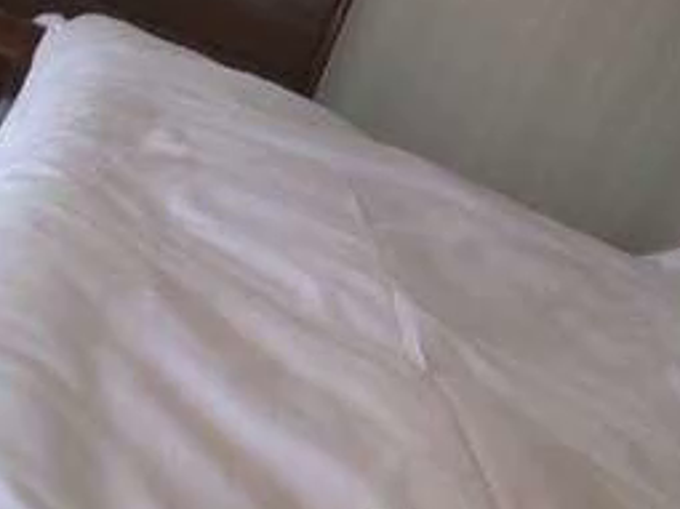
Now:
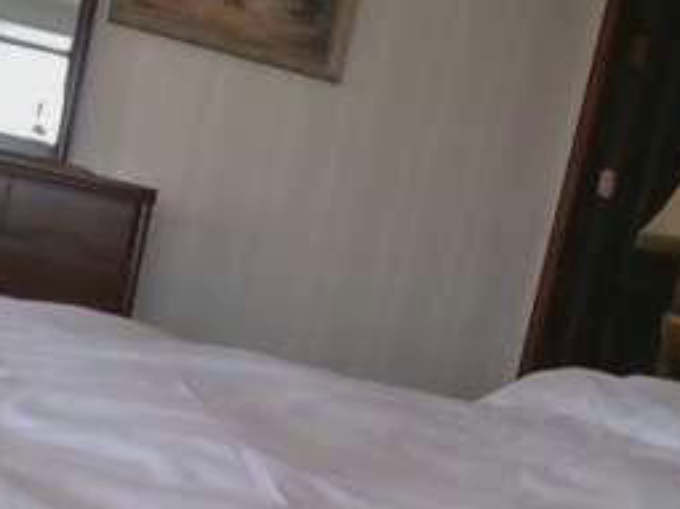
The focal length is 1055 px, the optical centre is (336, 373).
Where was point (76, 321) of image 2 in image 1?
[261, 96]
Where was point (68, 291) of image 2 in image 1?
[261, 43]
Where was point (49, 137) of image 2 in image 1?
out of view
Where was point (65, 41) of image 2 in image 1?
out of view
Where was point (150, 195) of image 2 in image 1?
out of view
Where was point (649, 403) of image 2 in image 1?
out of view
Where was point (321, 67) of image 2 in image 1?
out of view
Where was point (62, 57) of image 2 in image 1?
out of view
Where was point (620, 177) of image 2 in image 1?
out of view
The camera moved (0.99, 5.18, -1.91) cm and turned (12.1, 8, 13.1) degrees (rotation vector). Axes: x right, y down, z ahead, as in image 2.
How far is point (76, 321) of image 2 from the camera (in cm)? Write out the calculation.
Match in image 1: (261, 96)
Lens distortion: small
Without the rotation = (261, 96) rotated by (-12.1, -8, -13.1) degrees = (80, 360)
Shift in y = 360 − 321 = 39 px
Pixels from centre = 360 − 373 = -13 px
Depth = (focal length × move down − pixels from centre × move ahead) ÷ shift = (1055 × 5.18 − (-13) × (-1.91)) ÷ 39 = (5464.9 − 24.83) ÷ 39 = 5440.07 ÷ 39 = 139.5 cm
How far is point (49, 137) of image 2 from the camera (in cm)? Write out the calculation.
Match in image 1: out of view, so can't triangulate
Depth ≈ 332.7 cm
